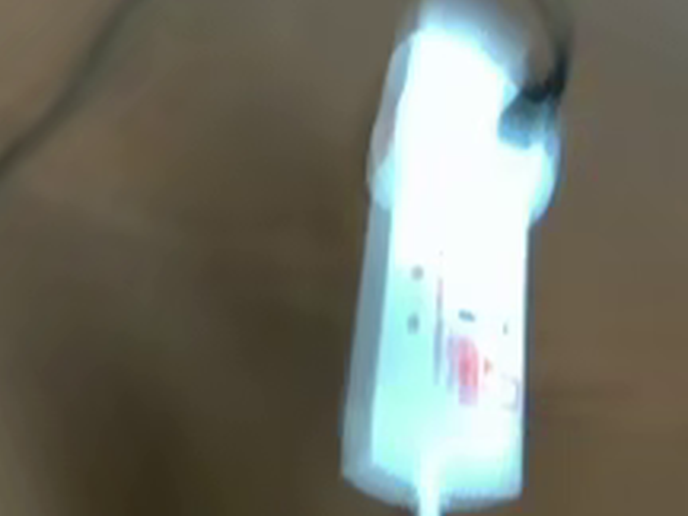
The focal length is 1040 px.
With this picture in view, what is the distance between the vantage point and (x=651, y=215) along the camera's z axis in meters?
0.516

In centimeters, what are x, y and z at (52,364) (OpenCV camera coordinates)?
(-9.9, 3.6, 34.7)

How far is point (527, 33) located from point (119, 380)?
291mm

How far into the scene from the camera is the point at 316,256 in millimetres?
417

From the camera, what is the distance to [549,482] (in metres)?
0.423

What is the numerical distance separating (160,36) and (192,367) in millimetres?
146

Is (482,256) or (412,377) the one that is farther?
(482,256)

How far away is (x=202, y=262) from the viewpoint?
1.283ft

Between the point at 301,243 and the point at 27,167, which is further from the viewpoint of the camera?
the point at 301,243

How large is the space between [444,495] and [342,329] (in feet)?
0.229

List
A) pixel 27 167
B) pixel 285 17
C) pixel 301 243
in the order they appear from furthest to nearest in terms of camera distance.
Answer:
1. pixel 285 17
2. pixel 301 243
3. pixel 27 167

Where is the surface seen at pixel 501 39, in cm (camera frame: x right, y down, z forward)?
(7.7, -10.9, 52.1)

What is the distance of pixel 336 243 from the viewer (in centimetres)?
42.4

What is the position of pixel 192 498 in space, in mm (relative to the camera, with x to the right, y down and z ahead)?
(-52, 80, 352)

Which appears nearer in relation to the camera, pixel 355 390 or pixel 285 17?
pixel 355 390

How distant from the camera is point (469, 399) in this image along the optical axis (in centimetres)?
38.9

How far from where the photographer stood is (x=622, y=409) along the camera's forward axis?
45.6 centimetres

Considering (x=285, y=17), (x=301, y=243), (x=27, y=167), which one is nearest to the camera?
(x=27, y=167)

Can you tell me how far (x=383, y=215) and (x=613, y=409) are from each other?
0.124 meters

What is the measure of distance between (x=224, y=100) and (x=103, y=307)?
11.1cm

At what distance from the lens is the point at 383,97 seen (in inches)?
18.45

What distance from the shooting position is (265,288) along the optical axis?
399 mm

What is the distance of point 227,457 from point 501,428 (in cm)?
10.0
